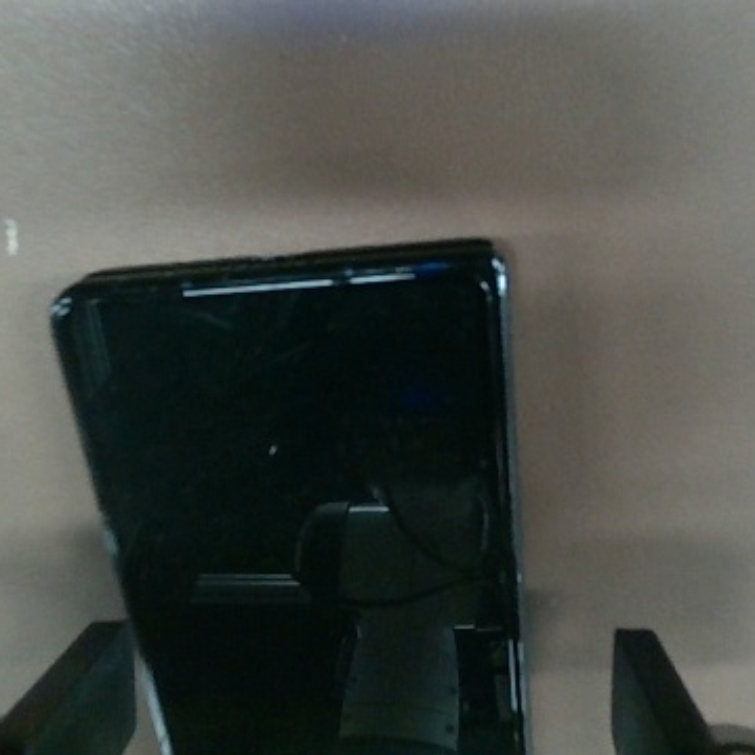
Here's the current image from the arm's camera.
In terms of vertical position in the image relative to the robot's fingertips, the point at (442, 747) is further down.
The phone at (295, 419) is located 0.060 m from the end effector's fingertips.
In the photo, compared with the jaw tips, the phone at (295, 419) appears higher.
